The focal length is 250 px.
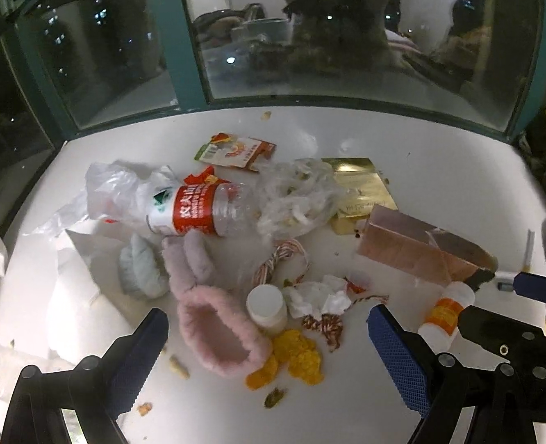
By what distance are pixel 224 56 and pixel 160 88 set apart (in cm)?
17.9

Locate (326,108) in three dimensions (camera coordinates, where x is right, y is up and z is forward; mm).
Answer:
(113, 243, 491)

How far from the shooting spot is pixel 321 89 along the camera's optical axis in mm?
485

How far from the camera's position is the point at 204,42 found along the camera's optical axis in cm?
40.9

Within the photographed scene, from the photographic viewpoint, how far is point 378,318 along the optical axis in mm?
97

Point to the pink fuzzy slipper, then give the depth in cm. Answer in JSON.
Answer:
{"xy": [221, 334], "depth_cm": 20.7}

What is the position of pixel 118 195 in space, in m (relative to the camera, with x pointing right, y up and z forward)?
(-0.200, 0.037, 0.283)

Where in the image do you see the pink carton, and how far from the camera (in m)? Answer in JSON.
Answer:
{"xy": [417, 246], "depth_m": 0.222}

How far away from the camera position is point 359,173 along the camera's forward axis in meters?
0.311

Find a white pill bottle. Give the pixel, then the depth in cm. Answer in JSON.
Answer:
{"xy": [267, 308], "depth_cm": 19.0}

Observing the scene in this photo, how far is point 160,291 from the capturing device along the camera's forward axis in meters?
0.244

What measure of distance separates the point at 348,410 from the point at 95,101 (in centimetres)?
83.4

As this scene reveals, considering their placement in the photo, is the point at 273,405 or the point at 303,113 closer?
the point at 273,405

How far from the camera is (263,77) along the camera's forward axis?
1.564 feet

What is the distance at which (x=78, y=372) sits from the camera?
5.1cm

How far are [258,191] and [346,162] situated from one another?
5.15 inches

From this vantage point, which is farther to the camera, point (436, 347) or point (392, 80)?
point (392, 80)

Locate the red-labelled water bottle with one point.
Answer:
(204, 211)

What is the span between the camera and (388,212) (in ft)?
0.794

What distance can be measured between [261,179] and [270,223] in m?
0.064

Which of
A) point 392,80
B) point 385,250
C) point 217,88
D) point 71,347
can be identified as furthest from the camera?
point 217,88
